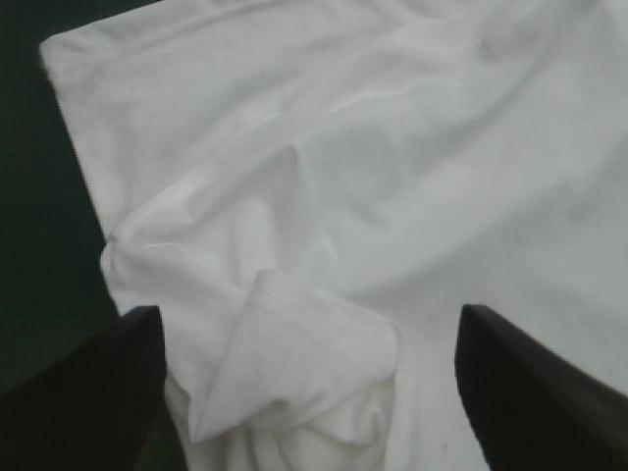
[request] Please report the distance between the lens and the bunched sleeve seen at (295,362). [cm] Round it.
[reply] 22 cm.
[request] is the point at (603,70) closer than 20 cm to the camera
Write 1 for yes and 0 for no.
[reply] 0
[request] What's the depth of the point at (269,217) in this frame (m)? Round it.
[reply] 0.27 m.
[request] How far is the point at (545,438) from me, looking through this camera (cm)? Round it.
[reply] 8 cm.
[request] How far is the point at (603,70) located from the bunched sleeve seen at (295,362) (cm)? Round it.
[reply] 25 cm.
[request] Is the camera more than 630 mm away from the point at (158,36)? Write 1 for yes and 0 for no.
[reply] 0
